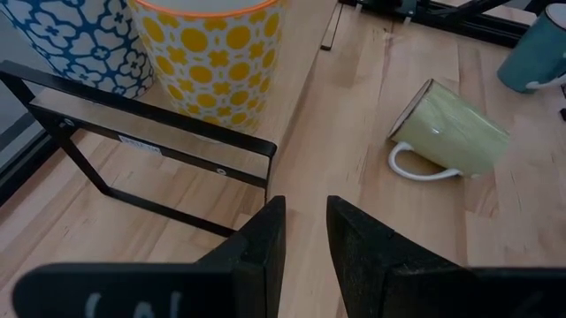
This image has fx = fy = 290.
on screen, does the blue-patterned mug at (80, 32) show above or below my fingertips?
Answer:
Above
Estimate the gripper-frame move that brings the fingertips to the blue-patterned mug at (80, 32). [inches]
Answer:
Left: 5.2 in, up: 2.8 in and forward: 3.4 in
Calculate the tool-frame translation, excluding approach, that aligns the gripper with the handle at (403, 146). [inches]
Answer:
Right: 5.8 in and down: 2.2 in
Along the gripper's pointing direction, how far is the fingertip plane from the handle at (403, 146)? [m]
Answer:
0.272 m
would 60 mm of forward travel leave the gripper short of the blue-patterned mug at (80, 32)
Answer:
Yes
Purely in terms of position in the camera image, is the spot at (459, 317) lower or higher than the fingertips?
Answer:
Lower
